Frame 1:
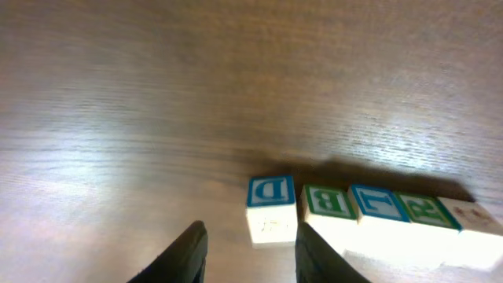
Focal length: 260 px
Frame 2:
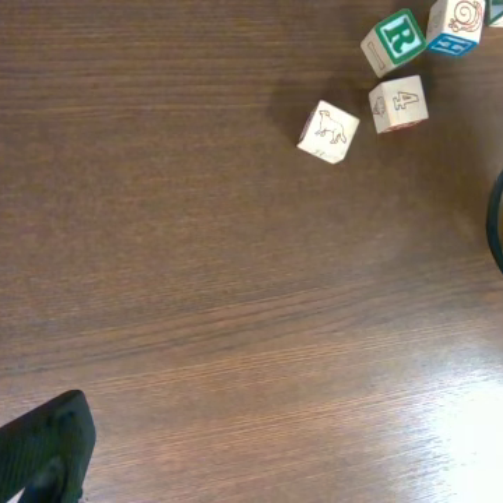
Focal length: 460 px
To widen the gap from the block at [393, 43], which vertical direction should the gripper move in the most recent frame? down
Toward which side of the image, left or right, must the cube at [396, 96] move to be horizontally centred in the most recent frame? left
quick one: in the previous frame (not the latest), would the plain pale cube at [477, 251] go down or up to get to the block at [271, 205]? up
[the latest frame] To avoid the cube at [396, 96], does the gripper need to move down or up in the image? down
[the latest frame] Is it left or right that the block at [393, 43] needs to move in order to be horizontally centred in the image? left
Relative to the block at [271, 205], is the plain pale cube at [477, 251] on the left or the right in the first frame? right
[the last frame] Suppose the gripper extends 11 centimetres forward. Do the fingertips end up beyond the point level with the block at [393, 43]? No
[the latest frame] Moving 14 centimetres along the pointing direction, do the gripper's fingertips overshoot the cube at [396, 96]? No
